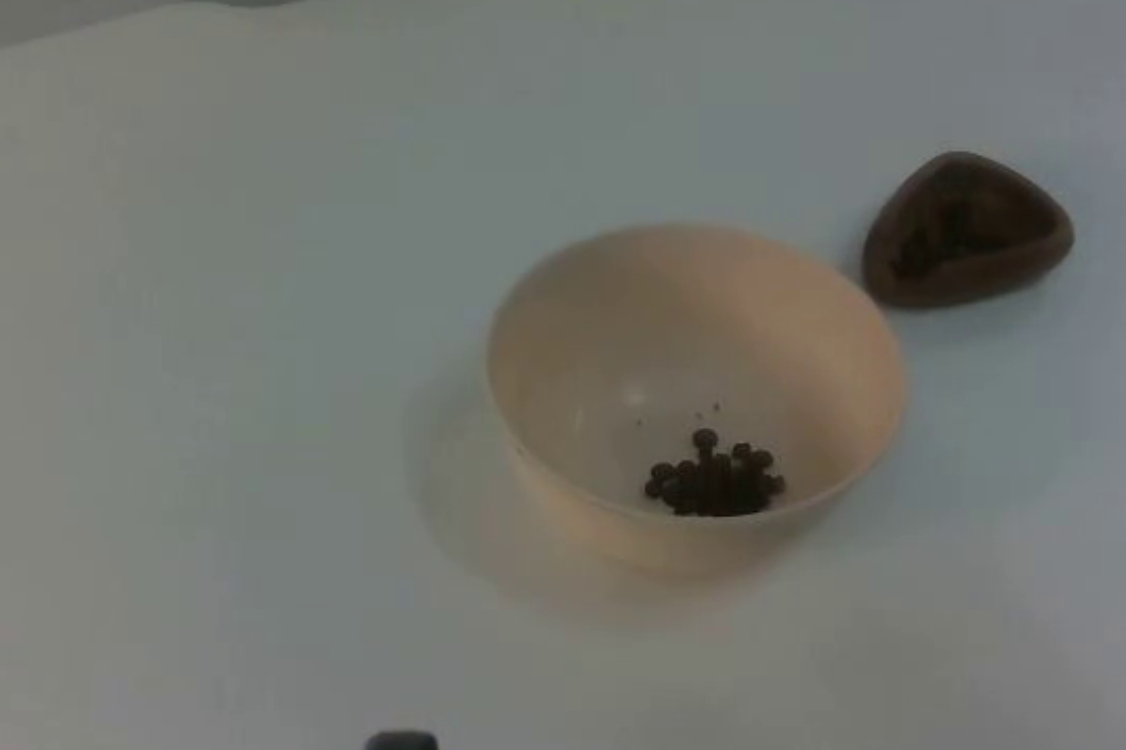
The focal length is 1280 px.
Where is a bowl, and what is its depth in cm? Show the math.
Pixel: (643, 337)
Edges: (527, 488), (846, 282)
Size in pixels = √((846 − 527)² + (488 − 282)²) = 380 px
Real size ≈ 14.3 cm
Distance = focal length × real size ÷ size in pixels = 1280 × 14.3 ÷ 380 = 48.2 cm
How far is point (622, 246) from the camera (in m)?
0.496
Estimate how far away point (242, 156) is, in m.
0.641
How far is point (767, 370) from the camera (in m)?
0.513
